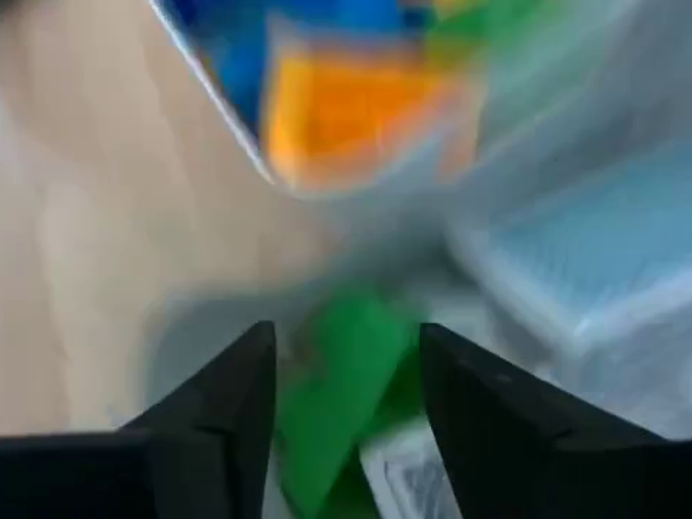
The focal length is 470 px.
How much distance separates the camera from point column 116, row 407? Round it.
18 cm.

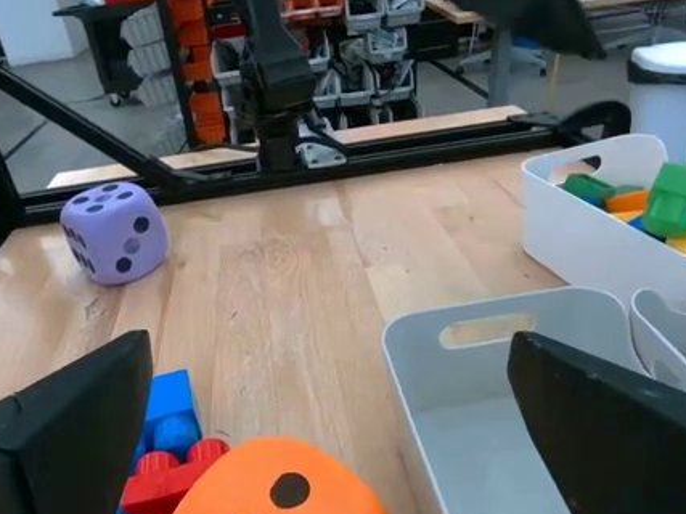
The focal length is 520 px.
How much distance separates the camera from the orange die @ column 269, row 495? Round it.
21 cm.

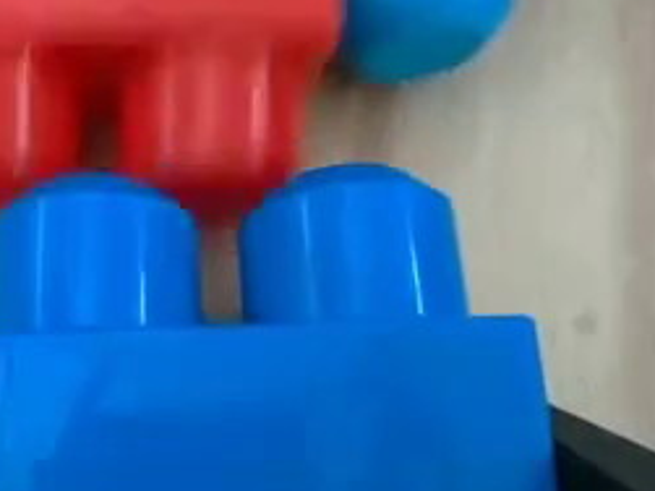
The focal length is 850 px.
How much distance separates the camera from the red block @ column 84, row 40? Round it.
11 cm.

